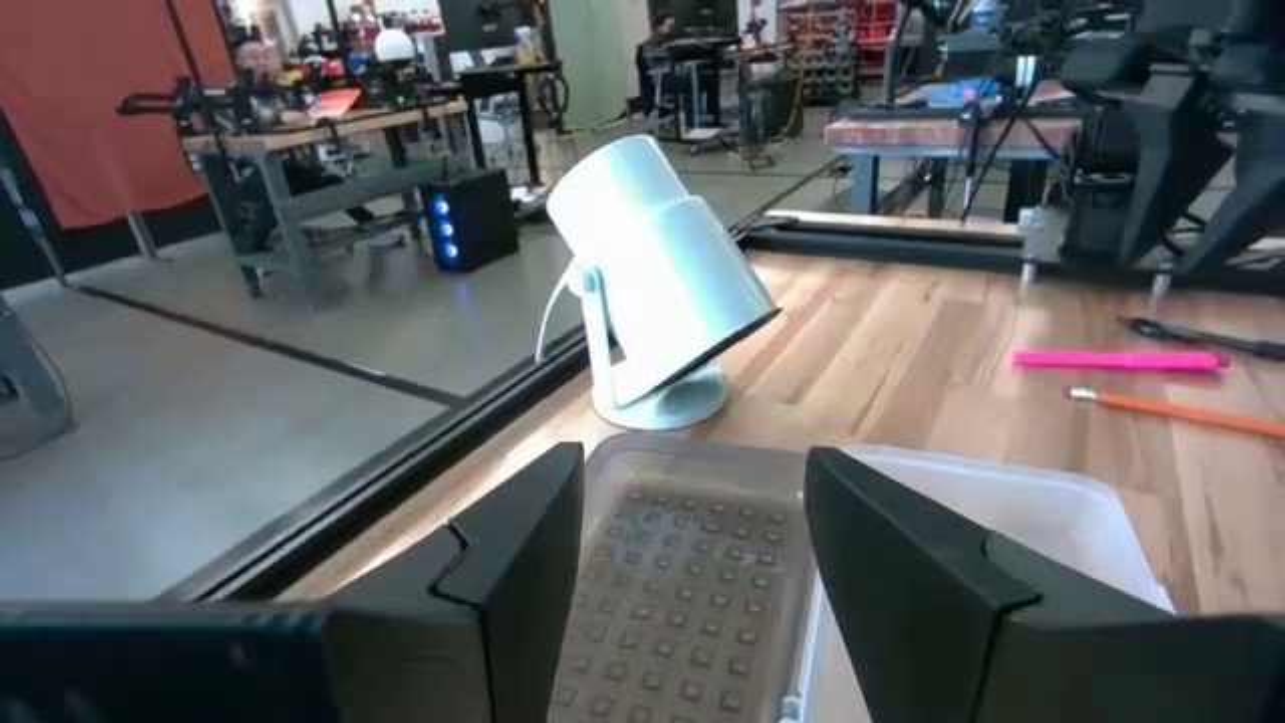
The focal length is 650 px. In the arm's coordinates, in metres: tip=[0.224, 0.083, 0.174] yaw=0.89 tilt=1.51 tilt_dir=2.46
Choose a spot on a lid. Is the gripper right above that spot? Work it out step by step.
Lid: at (683, 563)
Going straight down, the gripper lands: below the image
Offset right in the image ≈ -0.005 m
Offset up in the image ≈ 0.178 m
Image right, in the arm's axes = (cos(yaw), sin(yaw)) = (cos(0.89), sin(0.89)) = (0.629, 0.777)
Image up, in the arm's axes = (-sin(yaw), cos(yaw)) = (-0.777, 0.629)
Move = offset right * image right + offset up * image up = -0.005 * (0.629, 0.777) + 0.178 * (-0.777, 0.629) = (-0.141, 0.108) m
New position = tip + move = (0.224, 0.083) + (-0.141, 0.108) = (0.083, 0.191) m
Distance to move = sqrt((-0.141)^2 + 0.108^2) = 0.178 m
Lined up (within 0.02 m)? 0.178 >= 0.02, so no
